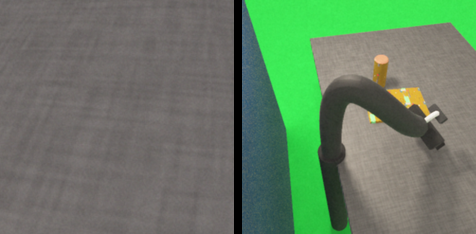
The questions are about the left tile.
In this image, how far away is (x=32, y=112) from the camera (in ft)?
0.670

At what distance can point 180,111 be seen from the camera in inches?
7.60

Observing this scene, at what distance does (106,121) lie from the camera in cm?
19.4

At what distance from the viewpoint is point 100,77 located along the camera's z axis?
219mm

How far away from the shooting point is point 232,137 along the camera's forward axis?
6.98 inches

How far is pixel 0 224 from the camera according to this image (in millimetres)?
156

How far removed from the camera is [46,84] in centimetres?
22.1

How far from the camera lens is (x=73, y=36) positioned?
0.833 ft
